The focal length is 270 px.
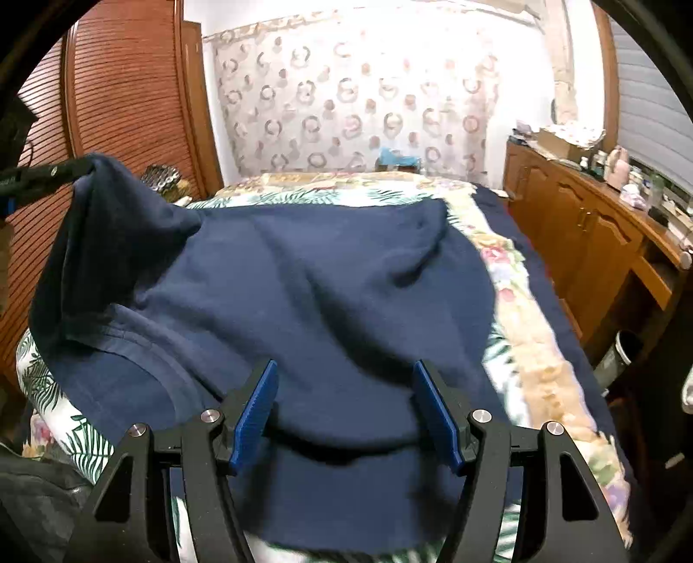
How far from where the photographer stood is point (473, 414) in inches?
2.87

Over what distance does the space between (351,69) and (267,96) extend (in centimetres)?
71.3

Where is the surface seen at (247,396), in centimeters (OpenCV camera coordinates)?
(-3.3, 3.4, 8.5)

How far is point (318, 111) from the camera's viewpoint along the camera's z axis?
1.756m

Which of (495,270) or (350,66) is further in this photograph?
(350,66)

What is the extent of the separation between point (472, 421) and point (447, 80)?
2193 millimetres

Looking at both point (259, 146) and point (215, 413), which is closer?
point (215, 413)

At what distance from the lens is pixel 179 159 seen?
1095 millimetres

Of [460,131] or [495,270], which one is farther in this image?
[460,131]

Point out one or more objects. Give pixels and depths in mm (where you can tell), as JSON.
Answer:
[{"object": "floral bedspread", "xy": [541, 346], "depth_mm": 470}, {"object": "navy fleece garment", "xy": [302, 282]}]

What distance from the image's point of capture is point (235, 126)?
1902 millimetres

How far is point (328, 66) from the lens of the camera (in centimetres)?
149.5

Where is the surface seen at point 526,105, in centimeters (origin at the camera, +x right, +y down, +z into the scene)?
(140.6, -147.0, 133.4)

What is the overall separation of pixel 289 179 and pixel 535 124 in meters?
1.855

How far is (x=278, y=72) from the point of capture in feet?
5.101

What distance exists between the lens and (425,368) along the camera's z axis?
10.4cm

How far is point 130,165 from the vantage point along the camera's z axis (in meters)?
0.795

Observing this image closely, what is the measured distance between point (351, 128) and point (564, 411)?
2.136m
